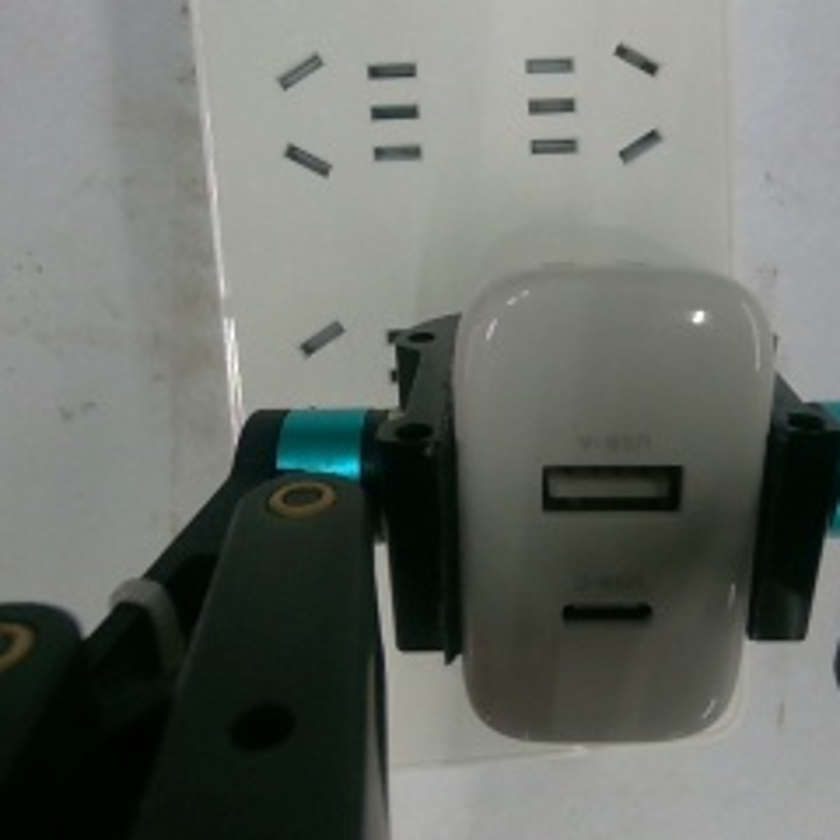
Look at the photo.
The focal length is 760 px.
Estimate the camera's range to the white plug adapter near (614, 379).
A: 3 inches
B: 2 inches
A
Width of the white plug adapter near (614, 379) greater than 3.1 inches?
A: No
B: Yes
A
